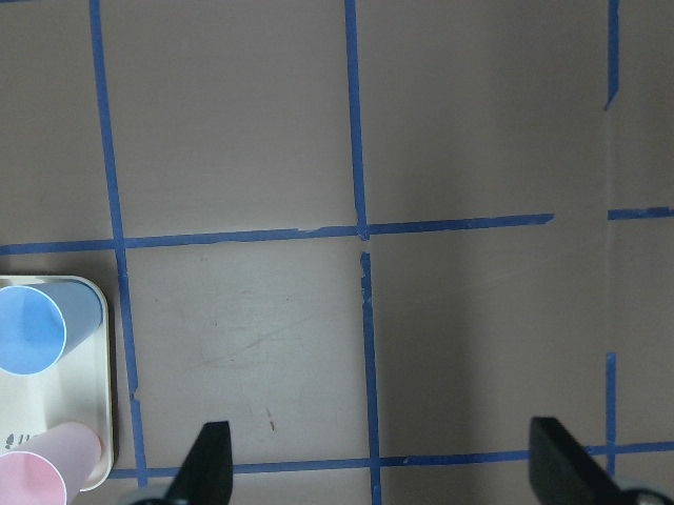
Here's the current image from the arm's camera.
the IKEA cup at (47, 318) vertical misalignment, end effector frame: down by 1.5 inches
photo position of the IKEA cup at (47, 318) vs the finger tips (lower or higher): higher
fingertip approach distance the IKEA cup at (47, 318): 12.3 inches
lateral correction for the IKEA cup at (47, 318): left
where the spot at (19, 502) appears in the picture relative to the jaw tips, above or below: below
